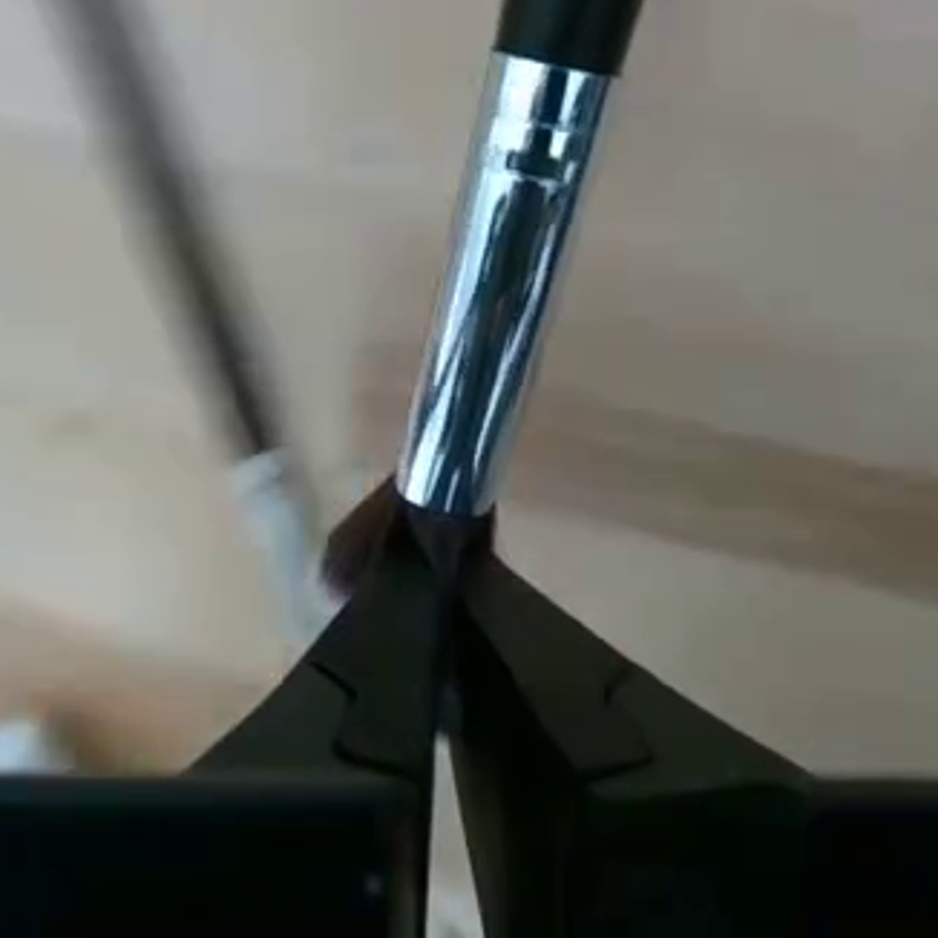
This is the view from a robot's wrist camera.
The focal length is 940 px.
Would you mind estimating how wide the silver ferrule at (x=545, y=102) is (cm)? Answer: 1.0 cm
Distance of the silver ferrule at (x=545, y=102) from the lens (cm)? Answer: 8.3 cm
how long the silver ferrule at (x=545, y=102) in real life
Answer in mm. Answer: 45 mm
